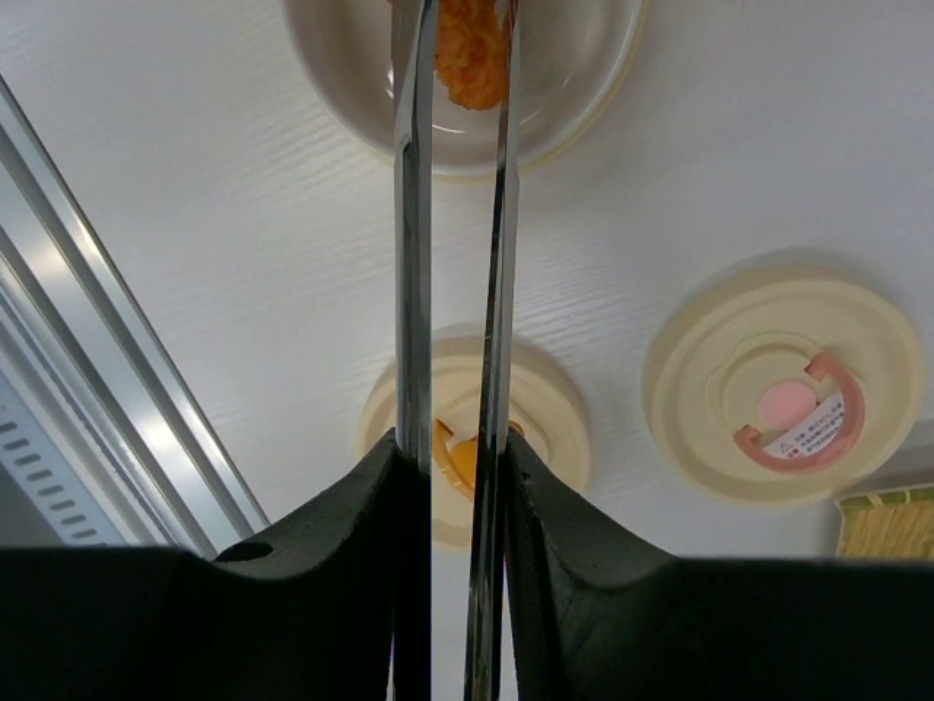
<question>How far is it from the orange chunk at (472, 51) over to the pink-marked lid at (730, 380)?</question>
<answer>170 millimetres</answer>
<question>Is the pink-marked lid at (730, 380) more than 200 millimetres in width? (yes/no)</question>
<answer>no</answer>
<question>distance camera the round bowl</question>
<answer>188 millimetres</answer>
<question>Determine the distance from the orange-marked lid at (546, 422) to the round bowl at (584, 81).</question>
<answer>146 millimetres</answer>
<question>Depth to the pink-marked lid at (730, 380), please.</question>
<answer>249 millimetres</answer>
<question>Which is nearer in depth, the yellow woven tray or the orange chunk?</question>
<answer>the orange chunk</answer>
